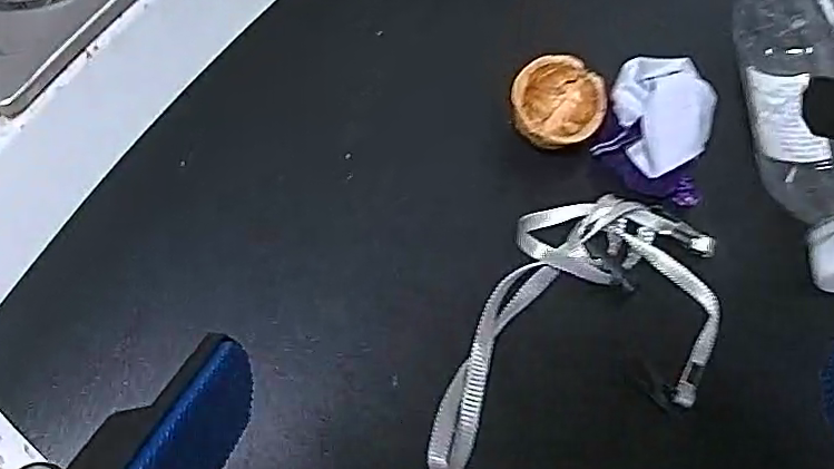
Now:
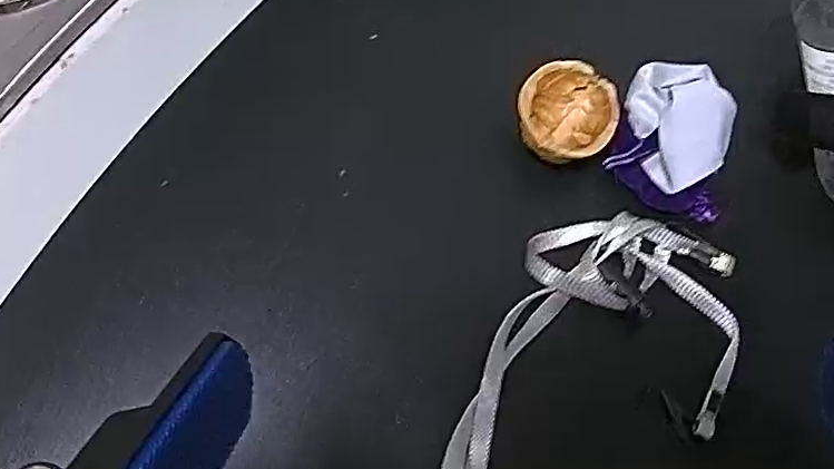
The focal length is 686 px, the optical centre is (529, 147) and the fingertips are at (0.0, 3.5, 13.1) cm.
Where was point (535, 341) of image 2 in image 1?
[524, 310]
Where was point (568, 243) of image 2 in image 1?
[556, 223]
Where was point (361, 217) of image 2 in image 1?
[365, 196]
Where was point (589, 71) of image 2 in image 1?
[579, 65]
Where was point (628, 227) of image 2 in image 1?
[612, 209]
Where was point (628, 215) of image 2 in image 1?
[612, 197]
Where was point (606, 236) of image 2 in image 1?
[591, 217]
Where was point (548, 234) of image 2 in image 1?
[537, 214]
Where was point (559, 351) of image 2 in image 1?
[547, 319]
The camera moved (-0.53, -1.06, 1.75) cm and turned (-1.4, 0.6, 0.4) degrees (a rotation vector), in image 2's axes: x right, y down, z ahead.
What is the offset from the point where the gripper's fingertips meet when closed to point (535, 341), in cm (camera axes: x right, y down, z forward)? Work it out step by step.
Match in image 1: (524, 310)
Lens distortion: small
With the camera's turn undone = (524, 310) rotated by (1.4, -0.6, -0.4) degrees = (518, 292)
Parallax in y = 292 - 341 = -49 px
Pixels from centre = 292 - 147 = 145 px
Depth = (focal length * move down - pixels from centre * move ahead) / parallax = (686 * (-1.06) - 145 * 1.75) / (-49) = (-727.16 - 253.75) / (-49) = -980.91 / (-49) = 20.0 cm
Right of the camera = (x - centre x) * depth / focal length = (535 - 529) * 20.0 / 686 = 0.2 cm
Down from the camera = (y - centre y) * depth / focal length = (341 - 147) * 20.0 / 686 = 5.7 cm
Offset = (right, down, depth) - fingertips = (0.2, 5.7, 20.0) - (0.0, 3.5, 13.1) = (0.2, 2.2, 6.9) cm
Would closing now pinch that exact spot? no
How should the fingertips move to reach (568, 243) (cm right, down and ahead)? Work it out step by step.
Match in image 1: (556, 223)
Lens distortion: small
With the camera's turn undone = (556, 223) rotated by (1.4, -0.6, -0.4) degrees = (549, 206)
Parallax in y = 206 - 243 = -37 px
Pixels from centre = 206 - 147 = 59 px
Depth = (focal length * move down - pixels from centre * move ahead) / parallax = (686 * (-1.06) - 59 * 1.75) / (-37) = (-727.16 - 103.25) / (-37) = -830.41 / (-37) = 22.4 cm
Right of the camera = (x - centre x) * depth / focal length = (568 - 529) * 22.4 / 686 = 1.3 cm
Down from the camera = (y - centre y) * depth / focal length = (243 - 147) * 22.4 / 686 = 3.1 cm
Offset = (right, down, depth) - fingertips = (1.3, 3.1, 22.4) - (0.0, 3.5, 13.1) = (1.3, -0.4, 9.3) cm
Would closing now pinch that exact spot? no
